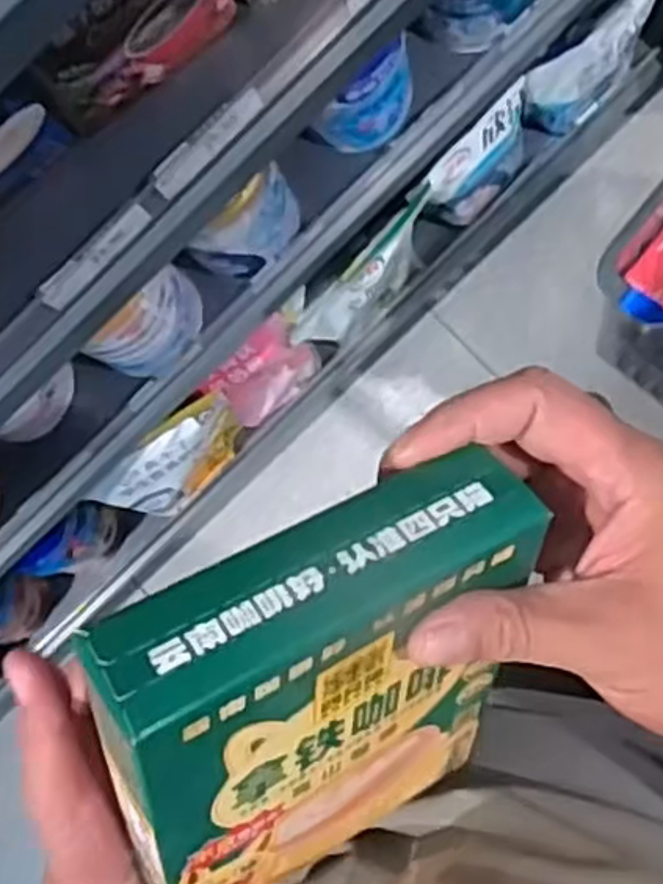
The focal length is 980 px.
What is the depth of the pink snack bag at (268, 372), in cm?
120.7
